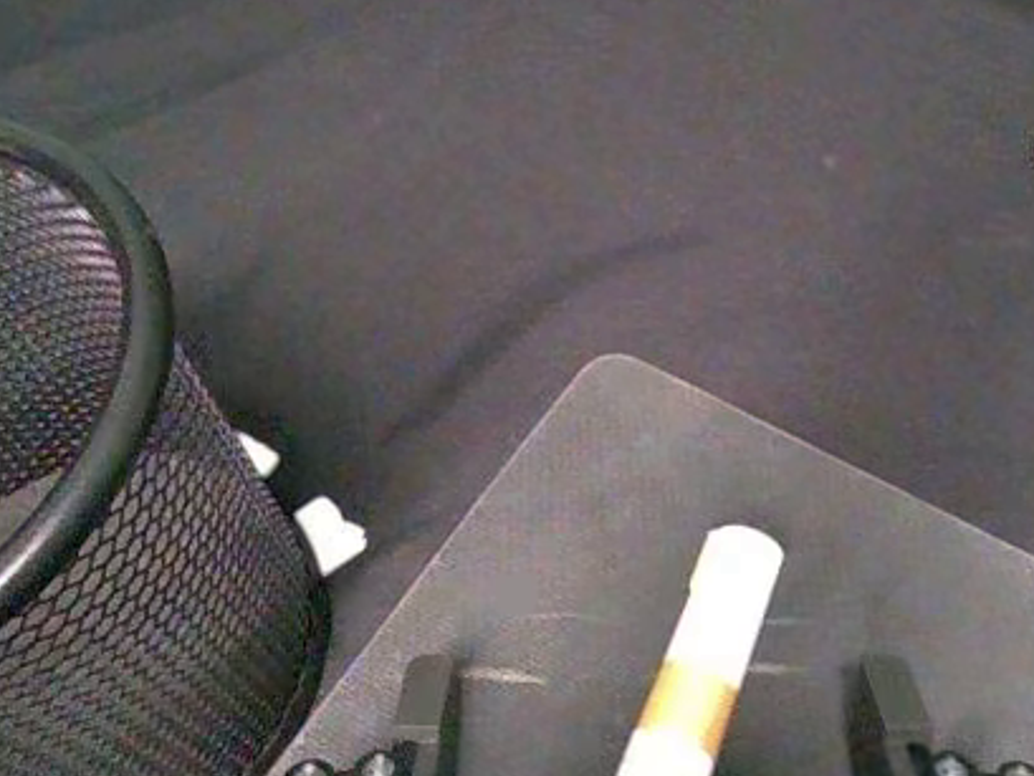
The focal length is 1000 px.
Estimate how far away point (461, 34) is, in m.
0.303
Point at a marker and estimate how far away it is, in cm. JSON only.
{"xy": [663, 774], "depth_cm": 16.4}
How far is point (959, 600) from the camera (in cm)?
19.8
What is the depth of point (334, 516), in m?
0.209
